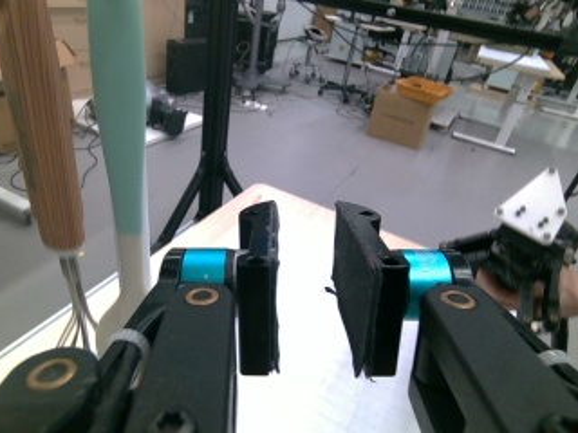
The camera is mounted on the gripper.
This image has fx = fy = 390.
Pick the nearer of the wooden-handled whisk at (47, 127) and the point at (262, 62). Answer: the wooden-handled whisk at (47, 127)
Guess how far the point at (389, 323) is from the lens. Report lengths in m. Answer: 0.08 m
Going by depth from the camera, is the point at (94, 233) the nearer one relative to the point at (382, 53)? Yes or no? Answer: yes
